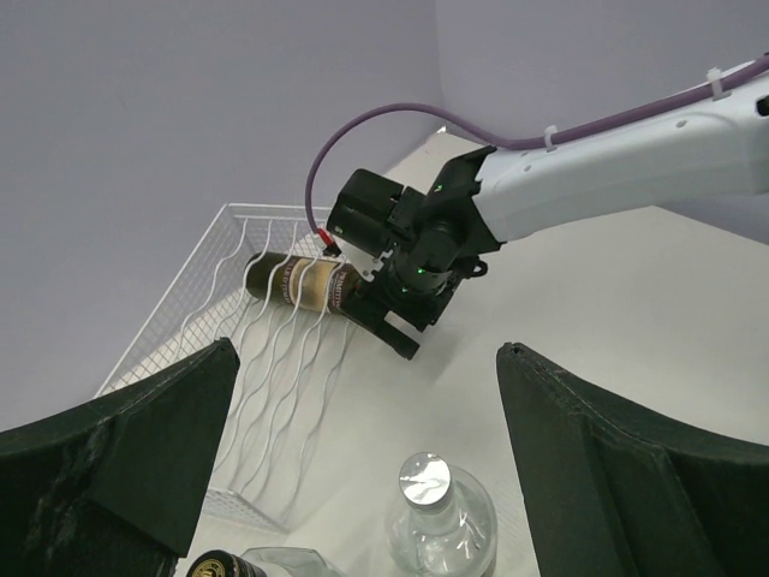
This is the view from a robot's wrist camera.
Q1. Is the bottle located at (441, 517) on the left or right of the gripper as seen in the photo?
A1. Right.

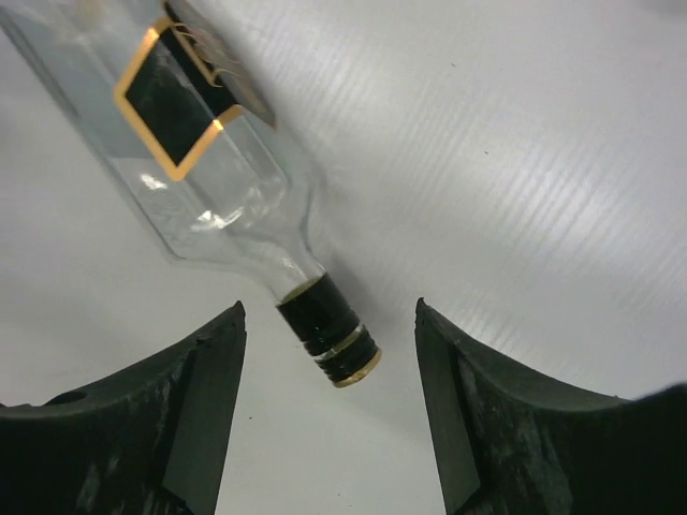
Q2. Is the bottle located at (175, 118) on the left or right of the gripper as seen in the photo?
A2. Left.

